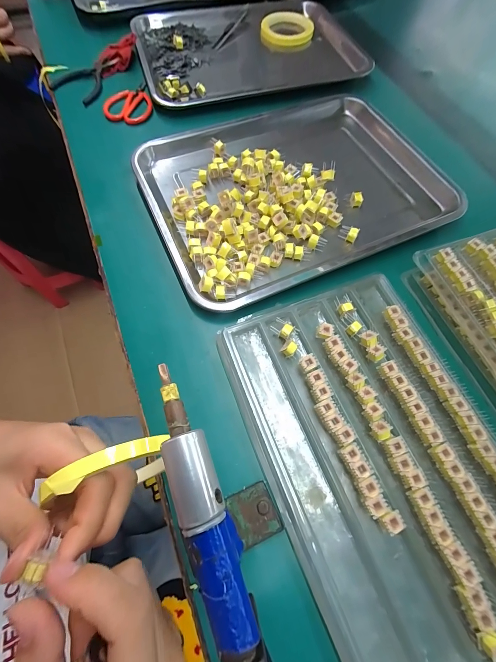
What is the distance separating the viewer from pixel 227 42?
21.36 inches

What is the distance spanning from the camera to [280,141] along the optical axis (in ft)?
1.47

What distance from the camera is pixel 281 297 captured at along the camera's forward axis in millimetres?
317

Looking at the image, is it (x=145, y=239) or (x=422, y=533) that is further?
(x=145, y=239)

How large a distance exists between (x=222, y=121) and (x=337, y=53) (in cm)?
34.5

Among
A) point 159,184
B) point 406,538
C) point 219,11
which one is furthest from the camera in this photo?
point 219,11

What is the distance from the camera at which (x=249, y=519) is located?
240mm

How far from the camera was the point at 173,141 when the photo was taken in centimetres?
40.5

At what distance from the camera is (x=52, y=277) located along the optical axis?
994 millimetres

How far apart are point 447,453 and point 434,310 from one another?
16.1 centimetres

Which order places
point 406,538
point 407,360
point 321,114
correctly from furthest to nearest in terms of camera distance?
point 321,114 > point 407,360 > point 406,538

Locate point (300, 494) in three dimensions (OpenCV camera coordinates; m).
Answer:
(0.047, 0.143, 0.246)

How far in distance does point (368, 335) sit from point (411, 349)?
4.5cm

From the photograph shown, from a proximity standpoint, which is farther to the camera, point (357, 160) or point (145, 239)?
point (357, 160)

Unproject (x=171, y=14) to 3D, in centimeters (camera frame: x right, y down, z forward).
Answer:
(-14.6, -60.5, 53.6)

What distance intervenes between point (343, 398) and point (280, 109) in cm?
45.3

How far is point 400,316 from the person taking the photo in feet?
0.98

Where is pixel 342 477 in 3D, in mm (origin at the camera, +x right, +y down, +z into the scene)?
(85, 131, 251)

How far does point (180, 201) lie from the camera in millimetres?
354

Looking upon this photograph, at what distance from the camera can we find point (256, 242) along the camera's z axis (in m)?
0.34

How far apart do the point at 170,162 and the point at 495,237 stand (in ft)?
1.42

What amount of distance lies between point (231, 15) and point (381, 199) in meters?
0.52

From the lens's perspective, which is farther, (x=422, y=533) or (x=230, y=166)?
(x=230, y=166)
